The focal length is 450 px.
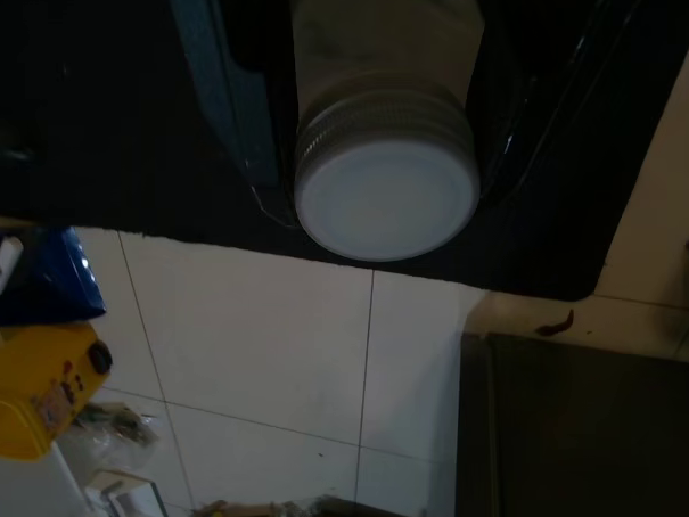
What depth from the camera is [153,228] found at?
98.4cm

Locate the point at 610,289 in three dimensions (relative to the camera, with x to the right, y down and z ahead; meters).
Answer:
(0.493, 0.058, 0.833)

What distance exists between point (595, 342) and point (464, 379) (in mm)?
297

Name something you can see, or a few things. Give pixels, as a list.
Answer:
- white-lidded jar (384, 161)

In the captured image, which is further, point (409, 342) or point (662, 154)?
point (409, 342)

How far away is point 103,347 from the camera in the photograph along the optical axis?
1241 mm

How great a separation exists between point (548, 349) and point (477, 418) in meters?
0.248

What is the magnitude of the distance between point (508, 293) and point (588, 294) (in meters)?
0.142

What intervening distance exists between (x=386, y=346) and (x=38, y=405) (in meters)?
0.841

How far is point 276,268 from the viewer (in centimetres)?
97.0

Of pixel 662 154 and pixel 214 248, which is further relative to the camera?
pixel 214 248

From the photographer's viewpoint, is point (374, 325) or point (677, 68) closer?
point (677, 68)

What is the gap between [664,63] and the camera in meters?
0.633

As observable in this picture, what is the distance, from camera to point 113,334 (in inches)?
47.81

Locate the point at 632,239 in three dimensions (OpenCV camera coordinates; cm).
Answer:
(49.8, -3.3, 77.9)

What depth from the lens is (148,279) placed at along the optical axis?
107.8 cm

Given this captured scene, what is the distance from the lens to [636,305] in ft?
2.750

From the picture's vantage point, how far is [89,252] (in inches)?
42.42
